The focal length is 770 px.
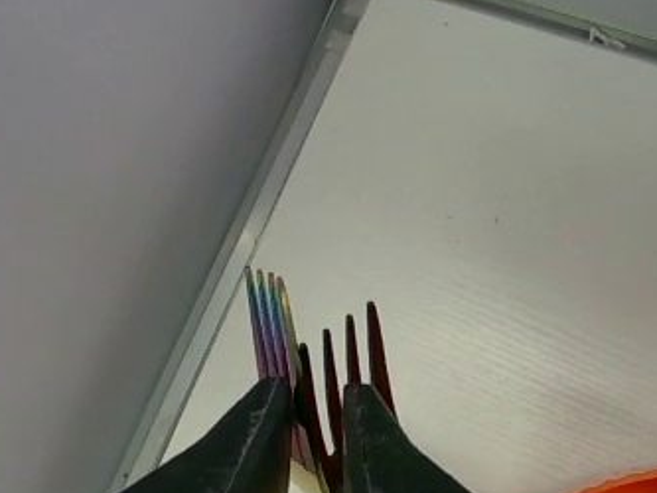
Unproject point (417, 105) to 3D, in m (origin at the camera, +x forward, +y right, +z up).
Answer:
(0.324, 0.037, 0.058)

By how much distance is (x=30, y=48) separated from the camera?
0.232 meters

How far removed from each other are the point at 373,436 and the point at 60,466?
0.808 feet

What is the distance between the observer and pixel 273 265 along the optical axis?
324 millimetres

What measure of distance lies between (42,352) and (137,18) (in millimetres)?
124

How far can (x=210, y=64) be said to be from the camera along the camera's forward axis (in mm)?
319

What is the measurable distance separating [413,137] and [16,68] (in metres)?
0.155

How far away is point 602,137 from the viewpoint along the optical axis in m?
0.303

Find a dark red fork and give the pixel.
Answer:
(348,352)

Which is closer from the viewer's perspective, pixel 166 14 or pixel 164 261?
pixel 166 14

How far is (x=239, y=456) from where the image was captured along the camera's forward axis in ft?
0.331

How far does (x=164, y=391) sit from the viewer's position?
1.104ft

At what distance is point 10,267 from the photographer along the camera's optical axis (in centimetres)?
25.5

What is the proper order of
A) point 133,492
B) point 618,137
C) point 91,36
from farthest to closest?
point 618,137 → point 91,36 → point 133,492

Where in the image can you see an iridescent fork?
(267, 324)

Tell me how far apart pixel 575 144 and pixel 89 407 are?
8.87 inches

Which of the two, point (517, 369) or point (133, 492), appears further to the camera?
point (517, 369)

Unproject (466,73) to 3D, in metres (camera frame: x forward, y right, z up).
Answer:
(0.322, 0.057, 0.070)

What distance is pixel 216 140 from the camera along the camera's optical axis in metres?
0.341
